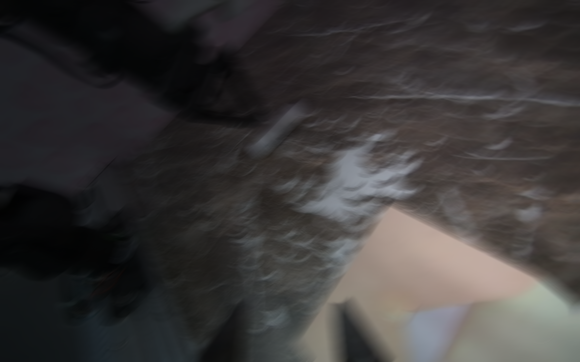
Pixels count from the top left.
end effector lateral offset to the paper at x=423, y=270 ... 0.120 meters right
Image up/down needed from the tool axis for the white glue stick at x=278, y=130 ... up
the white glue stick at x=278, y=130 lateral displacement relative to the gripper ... 0.012 meters left
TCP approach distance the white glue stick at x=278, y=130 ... 0.248 meters
